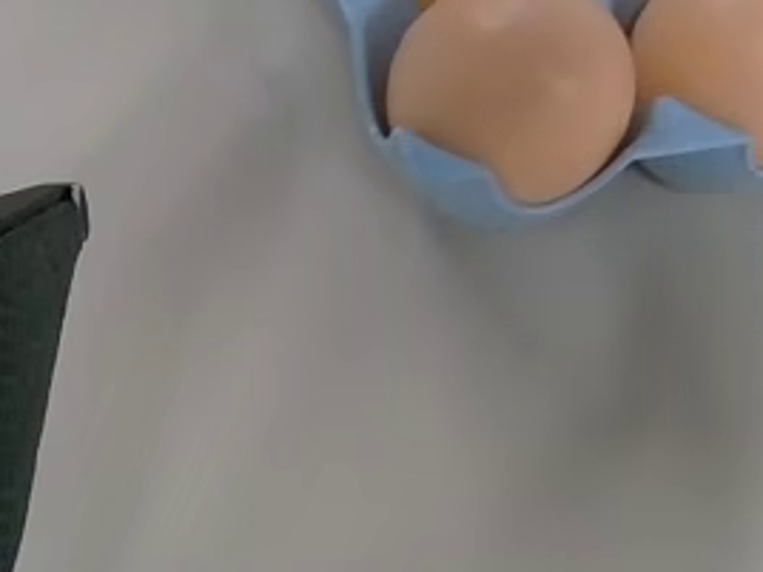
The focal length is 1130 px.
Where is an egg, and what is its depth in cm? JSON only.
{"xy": [513, 78], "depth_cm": 17.9}
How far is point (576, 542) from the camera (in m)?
0.166
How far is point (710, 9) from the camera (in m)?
0.199
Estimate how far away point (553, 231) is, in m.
0.211
